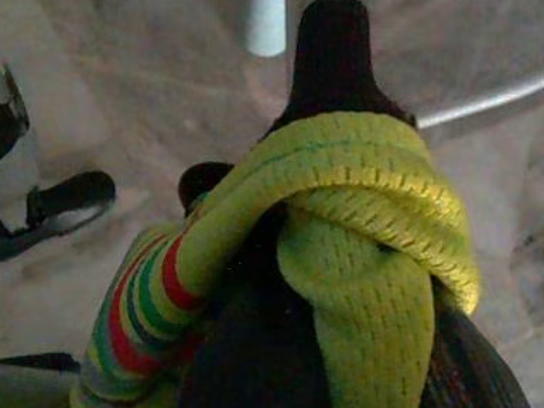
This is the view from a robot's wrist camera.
Q1. Tell me how far into the scene point (510, 242) sits, measured from the camera.
(A) 178.2 centimeters (B) 81.1 centimeters
A1. B

Q2. Please compare point (146, 54) and point (318, 379) and say which is nearer to the camera.
(A) point (146, 54) (B) point (318, 379)
A2. B

Q3. Tell which is farther away: point (37, 284) or point (166, 250).
(A) point (37, 284) (B) point (166, 250)
A3. A

Q4. Guess how far point (214, 126) is from the lens.
(A) 150.7 centimeters (B) 46.9 centimeters (C) 84.0 centimeters (D) 270.1 centimeters
A4. C

Q5. what depth is point (177, 102) at
(A) 85.1 centimeters (B) 548.2 centimeters (C) 158.3 centimeters (D) 294.6 centimeters
A5. A

Q6. What's the straight distance from point (146, 54) over to point (37, 284)?
(A) 37.7 centimeters (B) 19.6 centimeters
A6. A

